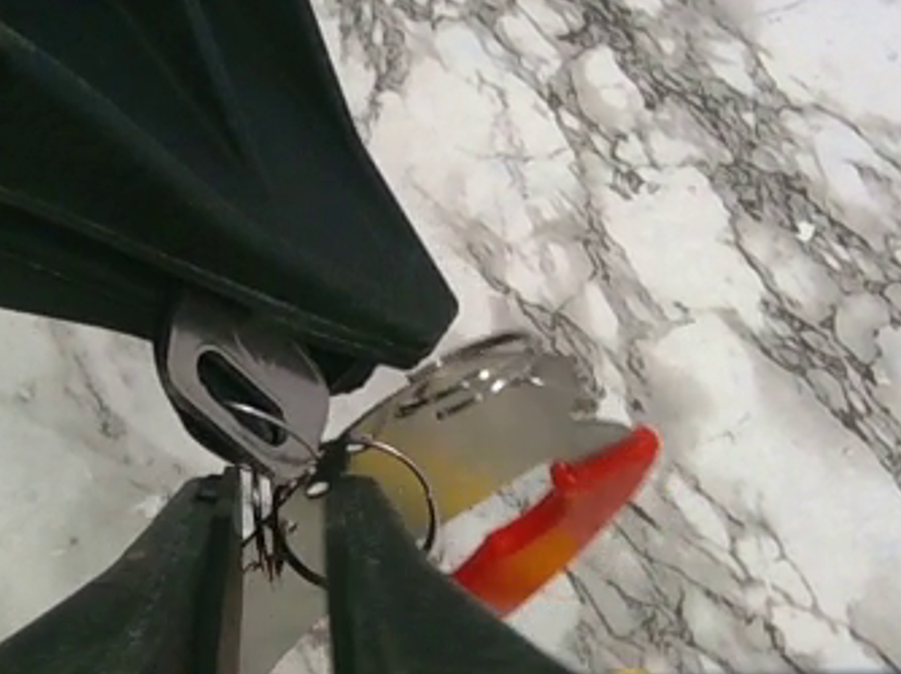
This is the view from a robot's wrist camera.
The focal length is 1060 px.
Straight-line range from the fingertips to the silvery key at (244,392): 2.9cm.
